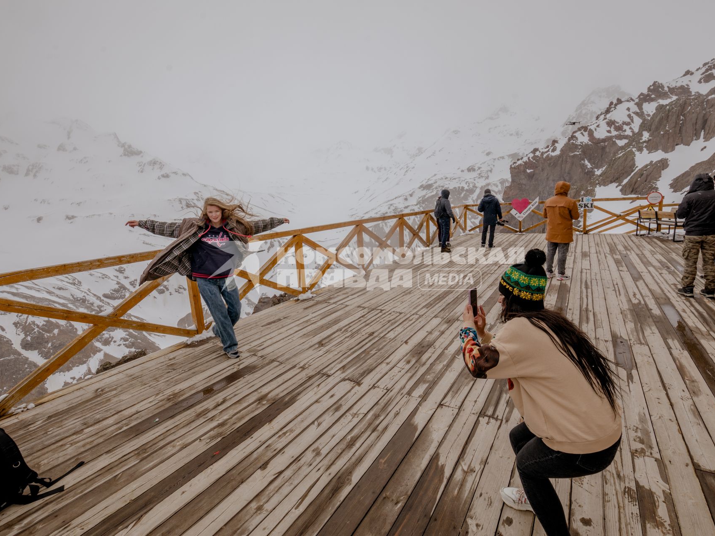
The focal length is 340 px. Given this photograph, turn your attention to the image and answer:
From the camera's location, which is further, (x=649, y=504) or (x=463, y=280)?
(x=463, y=280)

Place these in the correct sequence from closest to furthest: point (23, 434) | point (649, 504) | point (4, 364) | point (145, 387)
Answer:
point (649, 504) < point (23, 434) < point (145, 387) < point (4, 364)

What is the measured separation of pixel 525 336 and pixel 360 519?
1.35 m

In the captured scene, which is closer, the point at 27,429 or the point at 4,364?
the point at 27,429

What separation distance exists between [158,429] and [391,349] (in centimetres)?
225

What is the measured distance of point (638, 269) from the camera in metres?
6.64

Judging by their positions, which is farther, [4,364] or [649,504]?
[4,364]

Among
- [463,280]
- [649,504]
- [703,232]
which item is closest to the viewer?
[649,504]

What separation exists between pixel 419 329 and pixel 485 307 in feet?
4.53

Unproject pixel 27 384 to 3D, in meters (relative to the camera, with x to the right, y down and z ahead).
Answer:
(-2.80, 0.99, 2.90)

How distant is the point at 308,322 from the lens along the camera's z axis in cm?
465

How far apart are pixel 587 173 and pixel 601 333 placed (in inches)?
2652

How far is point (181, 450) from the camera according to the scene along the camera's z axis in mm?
2367

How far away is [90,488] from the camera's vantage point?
209cm

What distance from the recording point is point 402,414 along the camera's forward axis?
2.62 m

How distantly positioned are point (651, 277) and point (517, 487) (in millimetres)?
6067

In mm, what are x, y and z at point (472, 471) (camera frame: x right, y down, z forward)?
(704, 1250, 2047)

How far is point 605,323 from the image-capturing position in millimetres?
4108

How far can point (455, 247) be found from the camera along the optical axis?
1033 centimetres

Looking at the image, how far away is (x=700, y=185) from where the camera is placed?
4.49 metres

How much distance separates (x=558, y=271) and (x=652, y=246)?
16.7 ft

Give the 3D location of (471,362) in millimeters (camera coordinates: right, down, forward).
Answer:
(469, 393, 1379)

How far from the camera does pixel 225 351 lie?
3824 mm
